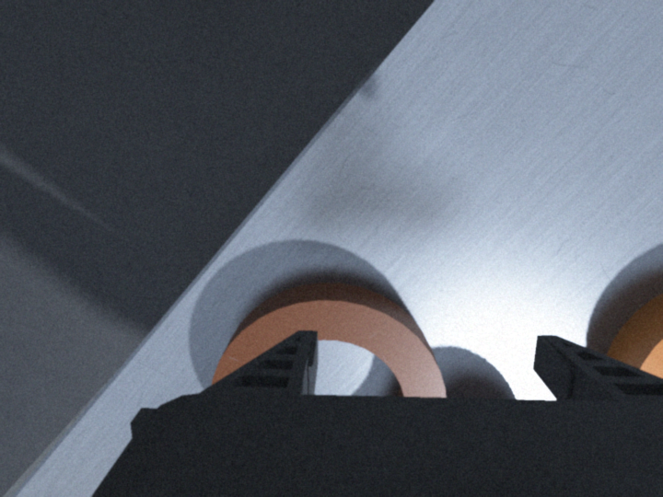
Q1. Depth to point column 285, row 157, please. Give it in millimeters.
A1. 932 mm

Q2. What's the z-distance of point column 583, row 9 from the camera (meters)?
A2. 0.195 m

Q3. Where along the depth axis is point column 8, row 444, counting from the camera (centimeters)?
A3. 113.6 cm

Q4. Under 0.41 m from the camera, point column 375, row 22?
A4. No

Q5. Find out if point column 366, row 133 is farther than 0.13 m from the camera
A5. Yes

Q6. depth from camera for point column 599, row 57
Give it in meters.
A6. 0.200 m

